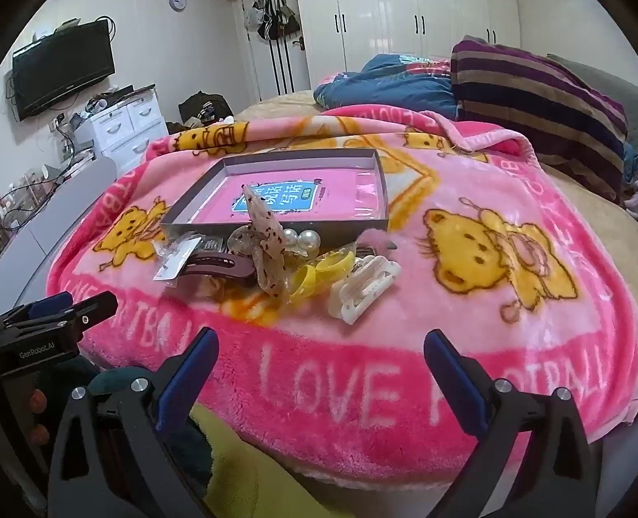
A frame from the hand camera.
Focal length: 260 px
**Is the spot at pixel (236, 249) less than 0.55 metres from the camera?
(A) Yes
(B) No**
A

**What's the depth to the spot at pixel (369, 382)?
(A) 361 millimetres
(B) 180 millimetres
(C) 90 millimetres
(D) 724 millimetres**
B

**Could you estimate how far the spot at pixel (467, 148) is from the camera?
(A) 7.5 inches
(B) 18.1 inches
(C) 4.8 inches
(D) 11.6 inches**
B

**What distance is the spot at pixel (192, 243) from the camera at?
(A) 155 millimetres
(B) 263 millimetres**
B

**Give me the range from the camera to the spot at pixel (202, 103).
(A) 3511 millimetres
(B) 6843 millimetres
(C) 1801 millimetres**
C

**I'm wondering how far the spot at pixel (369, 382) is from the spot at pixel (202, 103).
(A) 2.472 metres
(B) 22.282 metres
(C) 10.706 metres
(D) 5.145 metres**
A

